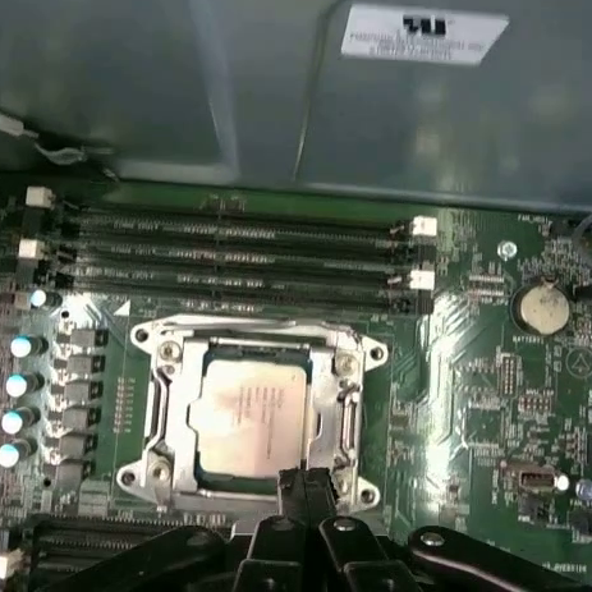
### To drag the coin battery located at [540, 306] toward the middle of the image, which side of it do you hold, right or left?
Left.

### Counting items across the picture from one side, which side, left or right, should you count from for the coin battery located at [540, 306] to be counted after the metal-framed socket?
Left.

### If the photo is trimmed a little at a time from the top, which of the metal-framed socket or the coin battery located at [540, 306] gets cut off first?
The coin battery.

